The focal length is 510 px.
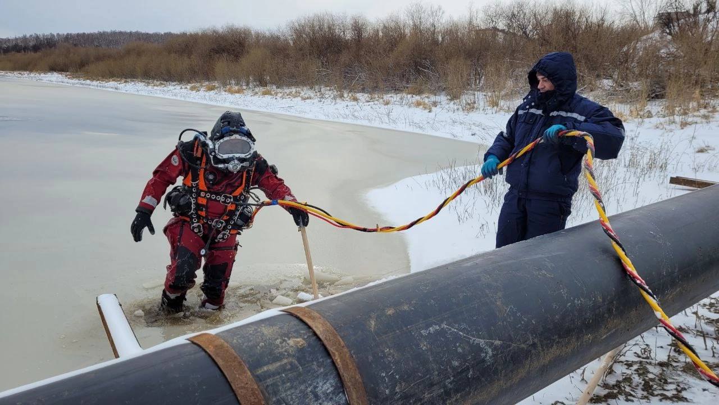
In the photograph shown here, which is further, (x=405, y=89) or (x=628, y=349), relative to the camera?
(x=405, y=89)

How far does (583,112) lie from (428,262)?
2169 millimetres

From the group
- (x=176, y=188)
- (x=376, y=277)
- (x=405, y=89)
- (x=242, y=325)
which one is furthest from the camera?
(x=405, y=89)

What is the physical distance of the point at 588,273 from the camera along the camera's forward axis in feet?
5.19

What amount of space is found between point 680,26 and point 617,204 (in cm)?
1025

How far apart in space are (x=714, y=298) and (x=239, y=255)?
3.68m

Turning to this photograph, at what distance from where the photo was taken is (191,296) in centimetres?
384

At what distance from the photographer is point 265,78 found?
23.0 meters

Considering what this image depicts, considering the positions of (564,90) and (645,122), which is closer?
(564,90)

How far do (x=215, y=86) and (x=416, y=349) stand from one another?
24.5 meters

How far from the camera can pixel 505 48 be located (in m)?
17.4

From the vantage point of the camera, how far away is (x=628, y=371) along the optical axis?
2.45 m

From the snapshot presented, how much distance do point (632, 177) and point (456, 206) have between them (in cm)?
276

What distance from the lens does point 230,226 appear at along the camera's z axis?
3.37m

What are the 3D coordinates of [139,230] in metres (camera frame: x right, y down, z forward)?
(-1.42, 0.18, 3.26)

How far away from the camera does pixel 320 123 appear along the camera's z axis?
13.2 metres

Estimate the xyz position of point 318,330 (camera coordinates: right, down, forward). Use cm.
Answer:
(-9, 28, 110)

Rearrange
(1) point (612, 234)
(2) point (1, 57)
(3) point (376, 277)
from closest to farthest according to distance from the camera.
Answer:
(1) point (612, 234)
(3) point (376, 277)
(2) point (1, 57)

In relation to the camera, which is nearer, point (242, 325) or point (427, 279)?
point (242, 325)

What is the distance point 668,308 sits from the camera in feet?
6.12

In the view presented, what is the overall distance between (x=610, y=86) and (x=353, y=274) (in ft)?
37.9

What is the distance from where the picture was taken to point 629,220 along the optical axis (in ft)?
6.46

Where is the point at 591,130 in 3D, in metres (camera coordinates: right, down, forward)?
(1.12, -0.34, 2.44)
